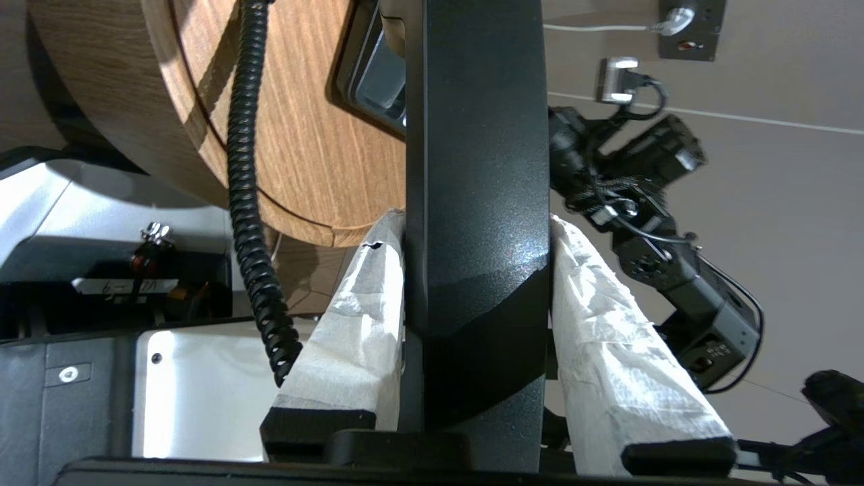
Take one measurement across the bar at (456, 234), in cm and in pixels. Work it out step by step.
Real size: about 3.3 cm
Edge pixels: (406, 234), (548, 236)
Size in the image = sqrt((548 - 406)^2 + (236 - 234)^2) = 142 px
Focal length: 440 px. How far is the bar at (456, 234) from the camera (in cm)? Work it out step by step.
Depth = focal length * real size / size in the image = 440 * 3.3 / 142 = 10.2 cm
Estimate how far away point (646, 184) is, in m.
0.42
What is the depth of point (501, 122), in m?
0.10
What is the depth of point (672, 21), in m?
0.66
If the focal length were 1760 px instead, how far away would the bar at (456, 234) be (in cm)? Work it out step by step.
Depth = focal length * real size / size in the image = 1760 * 3.3 / 142 = 40.9 cm
